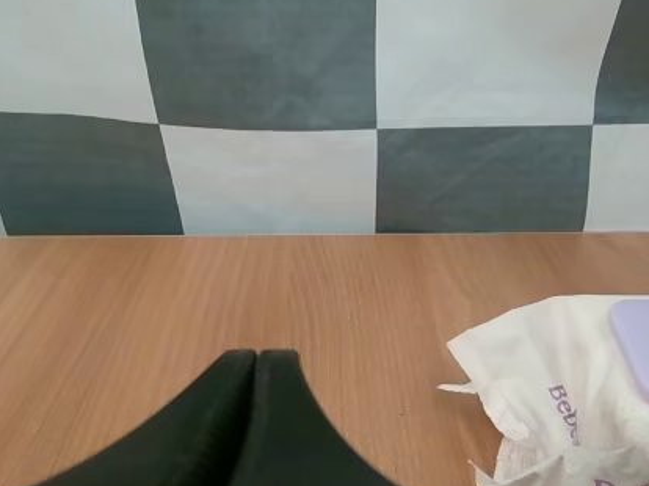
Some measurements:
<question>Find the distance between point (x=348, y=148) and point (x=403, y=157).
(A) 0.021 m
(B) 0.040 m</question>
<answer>(B)</answer>
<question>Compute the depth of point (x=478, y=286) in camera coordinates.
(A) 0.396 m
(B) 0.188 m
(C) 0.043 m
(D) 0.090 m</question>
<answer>(A)</answer>
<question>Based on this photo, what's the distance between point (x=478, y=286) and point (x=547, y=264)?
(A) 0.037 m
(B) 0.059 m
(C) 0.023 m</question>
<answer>(B)</answer>
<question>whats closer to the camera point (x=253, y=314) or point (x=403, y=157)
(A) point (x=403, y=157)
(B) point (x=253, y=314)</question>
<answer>(B)</answer>
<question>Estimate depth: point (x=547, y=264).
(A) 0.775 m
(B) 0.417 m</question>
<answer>(B)</answer>
